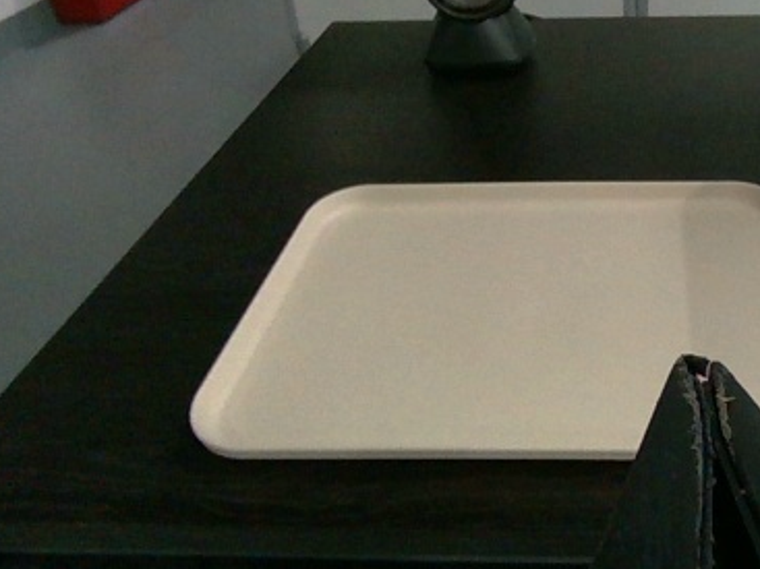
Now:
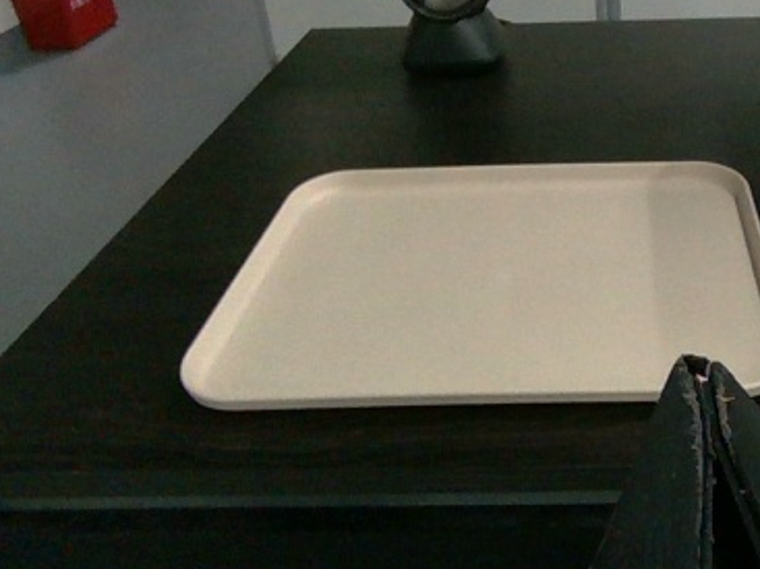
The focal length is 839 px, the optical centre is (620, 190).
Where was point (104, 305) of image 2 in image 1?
[115, 331]
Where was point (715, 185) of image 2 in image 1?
[754, 208]
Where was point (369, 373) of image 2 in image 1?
[388, 417]
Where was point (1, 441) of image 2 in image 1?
[4, 486]
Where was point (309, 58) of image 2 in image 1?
[330, 57]
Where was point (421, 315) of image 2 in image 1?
[443, 351]
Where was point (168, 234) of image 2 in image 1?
[183, 252]
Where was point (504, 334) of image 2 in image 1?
[530, 375]
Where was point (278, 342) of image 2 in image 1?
[293, 378]
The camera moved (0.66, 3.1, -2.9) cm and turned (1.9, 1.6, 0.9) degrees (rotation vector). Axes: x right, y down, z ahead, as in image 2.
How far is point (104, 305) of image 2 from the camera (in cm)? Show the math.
Match in image 1: (115, 331)
Lens distortion: small
Corrected for the turn = (115, 331) rotated by (-1.9, -1.6, -0.9) degrees = (82, 371)
Parallax in y = 371 − 305 = 66 px
Pixels from centre = 371 − 190 = 181 px
Depth = (focal length × move down − pixels from centre × move ahead) / parallax = (839 × 3.1 − 181 × (-2.9)) / 66 = (2600.9 − (-524.9)) / 66 = 3125.8 / 66 = 47.4 cm
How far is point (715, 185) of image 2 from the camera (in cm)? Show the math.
Match in image 1: (754, 208)
Lens distortion: small
Corrected for the turn = (754, 208) rotated by (-1.9, -1.6, -0.9) degrees = (731, 234)
Parallax in y = 234 − 185 = 49 px
Pixels from centre = 234 − 190 = 44 px
Depth = (focal length × move down − pixels from centre × move ahead) / parallax = (839 × 3.1 − 44 × (-2.9)) / 49 = (2600.9 − (-127.6)) / 49 = 2728.5 / 49 = 55.7 cm
